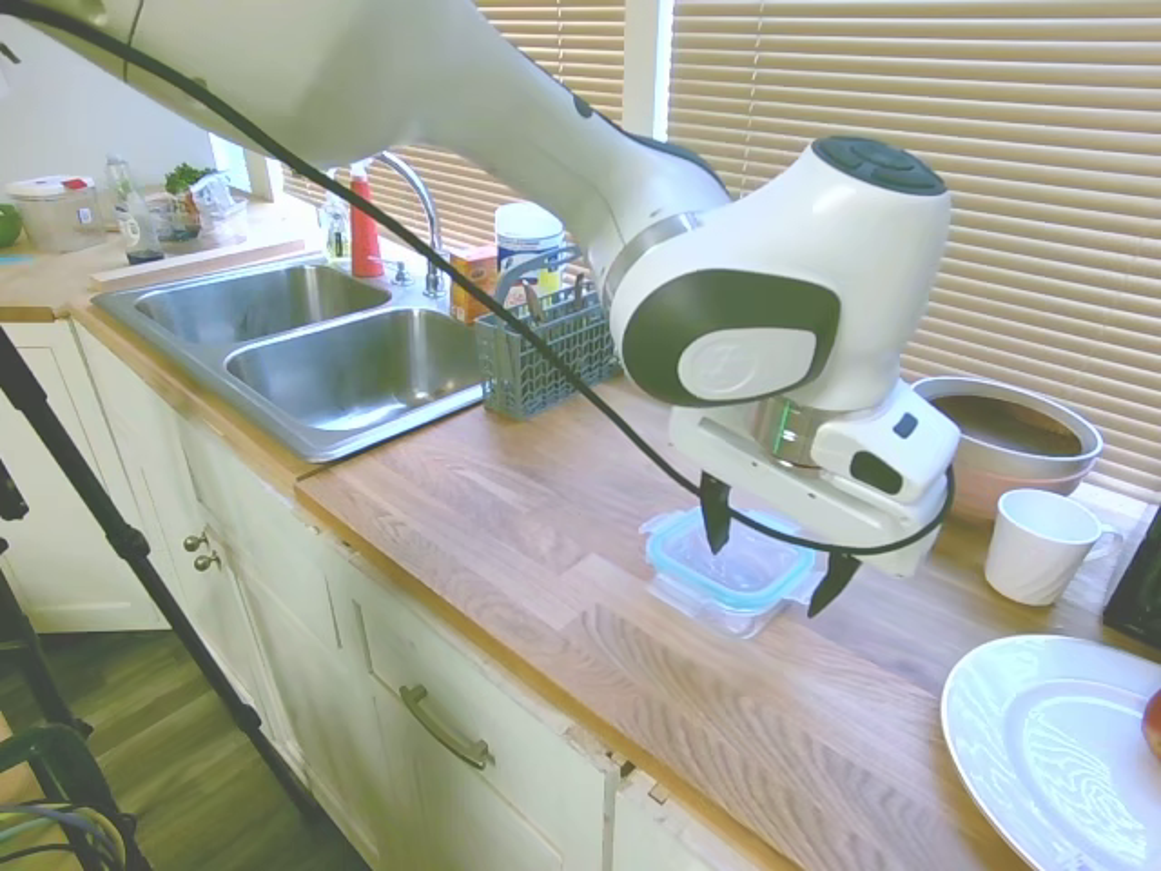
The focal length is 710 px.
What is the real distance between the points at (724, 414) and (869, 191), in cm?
19.4
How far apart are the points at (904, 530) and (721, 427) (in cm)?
13.6
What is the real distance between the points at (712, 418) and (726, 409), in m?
0.020
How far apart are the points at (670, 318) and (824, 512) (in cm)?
21.1
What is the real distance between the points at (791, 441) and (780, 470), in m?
0.059
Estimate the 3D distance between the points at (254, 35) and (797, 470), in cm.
38.1
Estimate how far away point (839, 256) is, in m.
0.336
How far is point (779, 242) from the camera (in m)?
0.332
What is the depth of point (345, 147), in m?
0.271
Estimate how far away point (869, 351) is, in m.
0.372
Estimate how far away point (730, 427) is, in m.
0.493
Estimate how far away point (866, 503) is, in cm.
44.5
